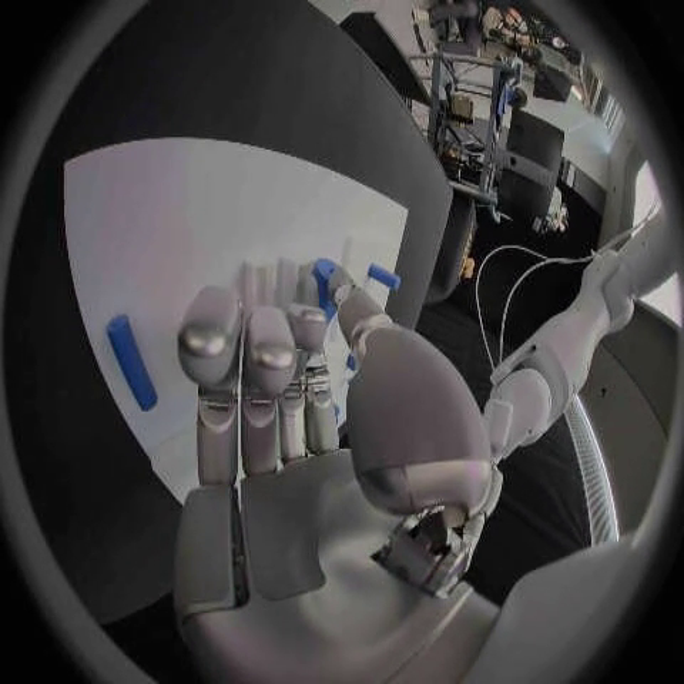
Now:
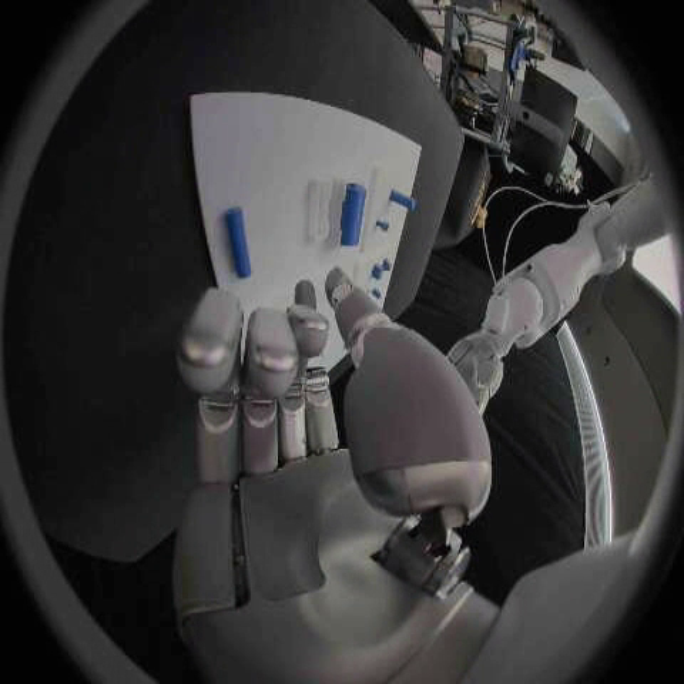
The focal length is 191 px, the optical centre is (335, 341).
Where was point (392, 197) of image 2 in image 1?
[371, 273]
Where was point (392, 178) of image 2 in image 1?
[372, 250]
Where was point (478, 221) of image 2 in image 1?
[465, 271]
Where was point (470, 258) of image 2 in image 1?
[459, 306]
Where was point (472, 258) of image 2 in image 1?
[461, 306]
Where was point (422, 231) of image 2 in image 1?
[410, 300]
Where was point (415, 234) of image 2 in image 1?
[401, 305]
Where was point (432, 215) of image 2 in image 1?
[420, 281]
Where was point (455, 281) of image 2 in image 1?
[445, 335]
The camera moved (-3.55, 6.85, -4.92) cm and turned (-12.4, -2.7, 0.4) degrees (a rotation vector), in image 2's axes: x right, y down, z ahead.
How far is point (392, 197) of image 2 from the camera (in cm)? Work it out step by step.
Match in image 1: (371, 273)
Lens distortion: too large to triangulate
Depth ≈ 27.0 cm
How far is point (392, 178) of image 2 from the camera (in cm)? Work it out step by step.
Match in image 1: (372, 250)
Lens distortion: too large to triangulate
Depth ≈ 26.1 cm
